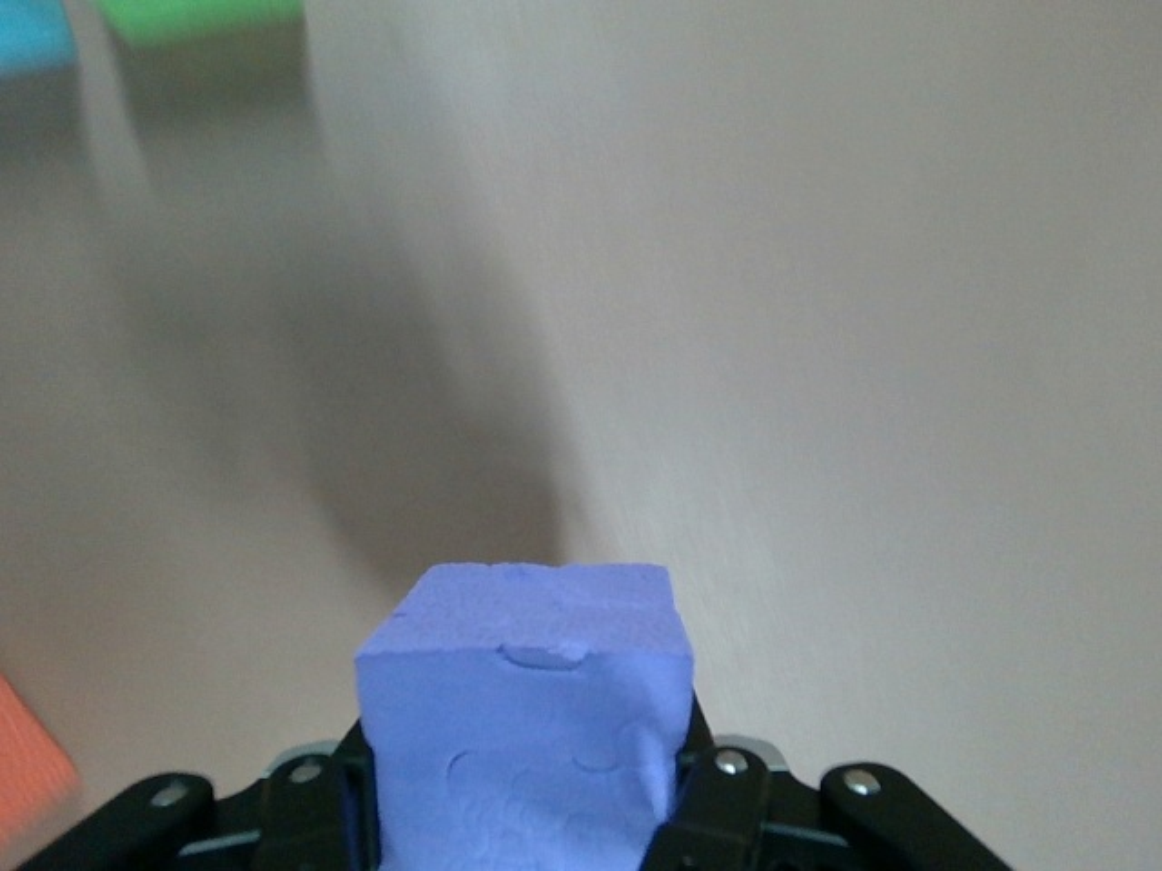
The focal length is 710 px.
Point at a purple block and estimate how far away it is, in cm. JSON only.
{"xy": [527, 690], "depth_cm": 11.8}
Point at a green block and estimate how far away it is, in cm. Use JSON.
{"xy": [164, 28], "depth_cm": 23.2}
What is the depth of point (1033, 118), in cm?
26.0
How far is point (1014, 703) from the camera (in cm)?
27.0
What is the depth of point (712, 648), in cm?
25.8
